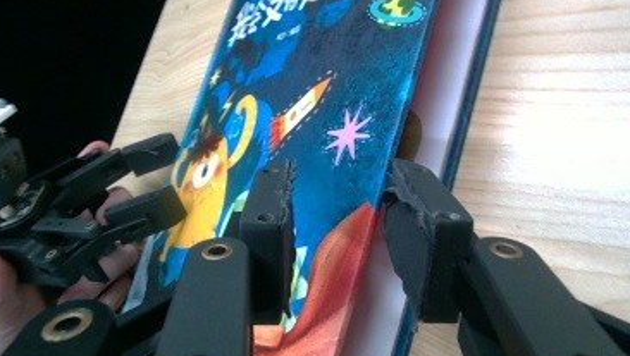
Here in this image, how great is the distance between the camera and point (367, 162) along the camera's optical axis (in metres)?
0.131

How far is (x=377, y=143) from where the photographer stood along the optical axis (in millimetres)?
130

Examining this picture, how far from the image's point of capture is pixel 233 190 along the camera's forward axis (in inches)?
8.14

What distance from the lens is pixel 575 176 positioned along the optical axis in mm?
105

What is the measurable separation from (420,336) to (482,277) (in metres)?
0.068

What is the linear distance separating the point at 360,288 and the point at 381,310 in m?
0.010

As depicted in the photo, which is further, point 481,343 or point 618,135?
point 618,135

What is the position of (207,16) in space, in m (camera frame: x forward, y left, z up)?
(0.346, 0.101, 0.153)

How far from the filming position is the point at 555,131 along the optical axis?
0.366ft

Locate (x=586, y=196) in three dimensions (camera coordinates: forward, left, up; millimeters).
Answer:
(102, -73, -5)

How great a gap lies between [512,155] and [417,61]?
0.047 m

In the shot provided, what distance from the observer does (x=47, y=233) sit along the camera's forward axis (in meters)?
0.201

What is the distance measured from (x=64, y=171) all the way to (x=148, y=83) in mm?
192

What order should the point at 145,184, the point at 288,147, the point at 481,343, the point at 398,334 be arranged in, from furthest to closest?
the point at 145,184
the point at 288,147
the point at 398,334
the point at 481,343

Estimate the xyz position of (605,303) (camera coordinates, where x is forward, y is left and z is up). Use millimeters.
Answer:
(94, -72, -31)

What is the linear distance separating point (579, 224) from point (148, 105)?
0.397 metres

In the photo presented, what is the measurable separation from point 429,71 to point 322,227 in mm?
73

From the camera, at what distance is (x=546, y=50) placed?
0.392 feet

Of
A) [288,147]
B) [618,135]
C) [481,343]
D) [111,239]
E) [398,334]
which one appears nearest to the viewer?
[481,343]

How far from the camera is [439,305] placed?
7.7 centimetres

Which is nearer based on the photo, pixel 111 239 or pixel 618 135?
pixel 618 135

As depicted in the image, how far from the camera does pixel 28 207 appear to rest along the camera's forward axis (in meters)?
0.211

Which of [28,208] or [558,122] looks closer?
[558,122]
